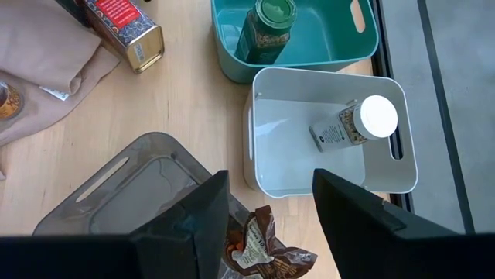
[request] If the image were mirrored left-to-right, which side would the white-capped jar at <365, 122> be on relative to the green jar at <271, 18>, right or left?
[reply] left
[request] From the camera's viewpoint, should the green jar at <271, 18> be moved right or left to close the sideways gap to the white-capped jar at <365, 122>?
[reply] right
